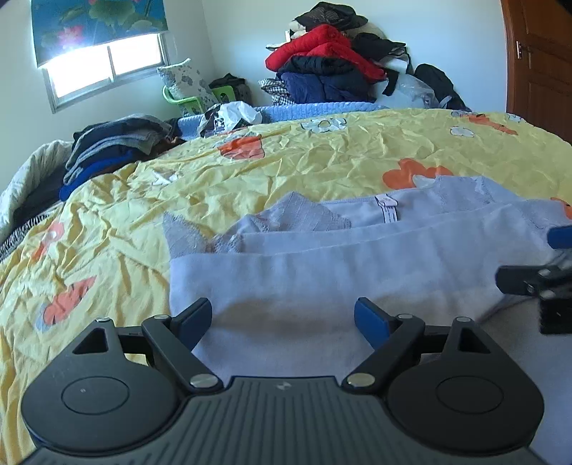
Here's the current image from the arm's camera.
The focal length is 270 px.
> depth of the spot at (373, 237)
0.215 m
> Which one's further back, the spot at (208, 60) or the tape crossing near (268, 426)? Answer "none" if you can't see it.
none
